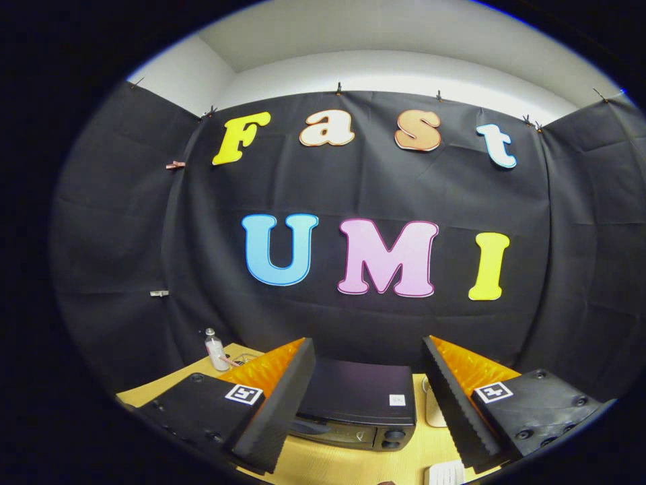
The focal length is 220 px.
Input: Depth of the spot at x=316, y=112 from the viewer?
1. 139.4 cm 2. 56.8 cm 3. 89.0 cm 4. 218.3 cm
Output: 3
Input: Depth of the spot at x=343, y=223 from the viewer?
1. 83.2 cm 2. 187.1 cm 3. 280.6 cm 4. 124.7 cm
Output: 1
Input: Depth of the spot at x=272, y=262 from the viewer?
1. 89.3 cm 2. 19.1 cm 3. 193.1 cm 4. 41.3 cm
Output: 1
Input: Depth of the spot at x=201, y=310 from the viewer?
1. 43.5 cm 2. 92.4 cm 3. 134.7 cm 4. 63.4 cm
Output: 2
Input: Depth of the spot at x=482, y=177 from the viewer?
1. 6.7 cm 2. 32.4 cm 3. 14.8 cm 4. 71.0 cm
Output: 4
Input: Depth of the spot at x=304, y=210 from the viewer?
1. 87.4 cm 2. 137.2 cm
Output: 1
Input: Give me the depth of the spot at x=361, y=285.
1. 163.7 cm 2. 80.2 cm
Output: 2
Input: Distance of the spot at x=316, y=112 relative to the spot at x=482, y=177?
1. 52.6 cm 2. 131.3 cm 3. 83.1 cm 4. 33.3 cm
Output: 3
